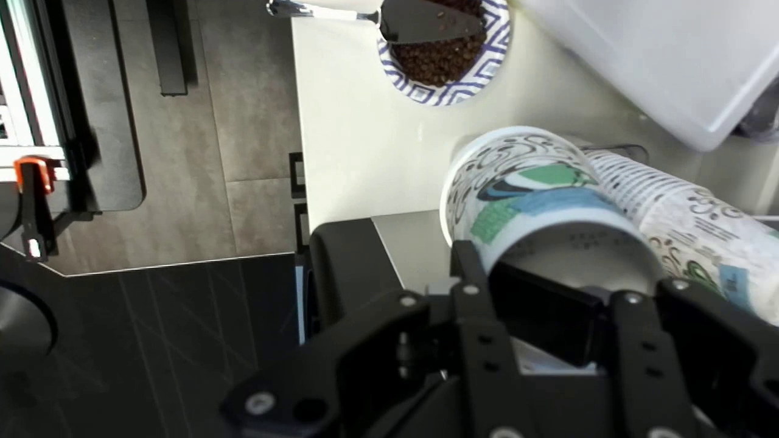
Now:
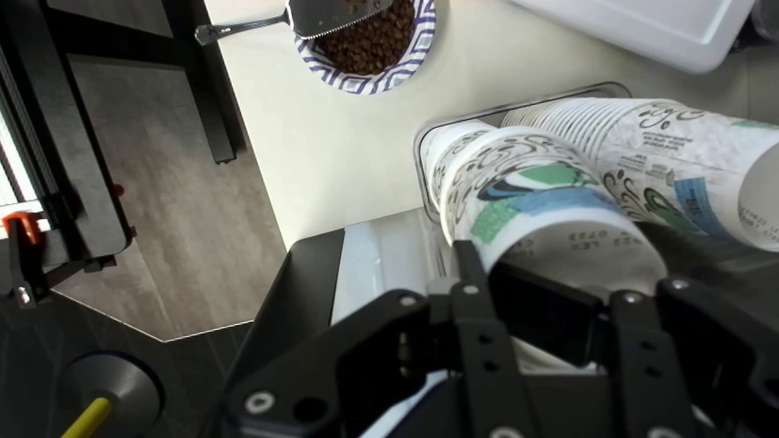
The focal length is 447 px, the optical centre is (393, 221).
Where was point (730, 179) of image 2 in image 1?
[770, 277]
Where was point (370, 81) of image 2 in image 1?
[435, 94]
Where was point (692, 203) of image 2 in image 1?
[731, 283]
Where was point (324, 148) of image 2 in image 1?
[370, 143]
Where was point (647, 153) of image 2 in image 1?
[698, 235]
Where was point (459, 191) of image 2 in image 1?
moved
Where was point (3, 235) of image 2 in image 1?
[9, 178]
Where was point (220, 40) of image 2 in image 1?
[295, 18]
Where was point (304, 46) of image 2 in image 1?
[386, 49]
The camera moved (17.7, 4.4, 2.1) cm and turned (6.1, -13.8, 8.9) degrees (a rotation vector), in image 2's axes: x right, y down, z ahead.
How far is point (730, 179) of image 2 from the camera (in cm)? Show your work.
Match in image 1: (770, 277)
Lens distortion: small
Without the rotation = (770, 277) rotated by (-6.1, 13.8, -8.9) degrees = (1026, 262)
Shift in x = 1026 - 730 = 296 px
Pixels from centre = 1026 - 393 = 633 px
Depth = (focal length × move right - pixels from centre × move ahead) / shift = (447 × 17.7 - 633 × 2.1) / 296 = (7911.9 - 1329.3) / 296 = 6582.6 / 296 = 22.2 cm
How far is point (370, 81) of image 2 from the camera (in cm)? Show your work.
Match in image 1: (435, 94)
Lens distortion: small
Without the rotation = (435, 94) rotated by (-6.1, 13.8, -8.9) degrees = (528, 126)
Shift in x = 528 - 370 = 158 px
Pixels from centre = 528 - 393 = 135 px
Depth = (focal length × move right - pixels from centre × move ahead) / shift = (447 × 17.7 - 135 × 2.1) / 158 = (7911.9 - 283.5) / 158 = 7628.4 / 158 = 48.3 cm
